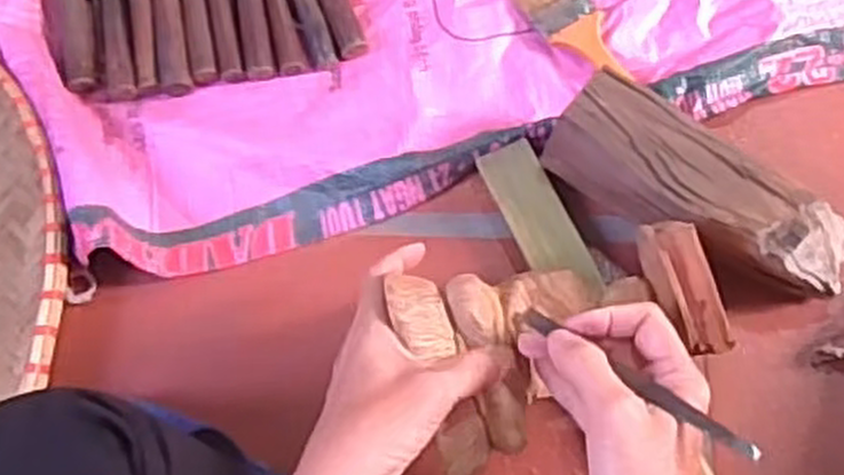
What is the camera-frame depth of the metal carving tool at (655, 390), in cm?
44.6
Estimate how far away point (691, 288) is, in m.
0.493
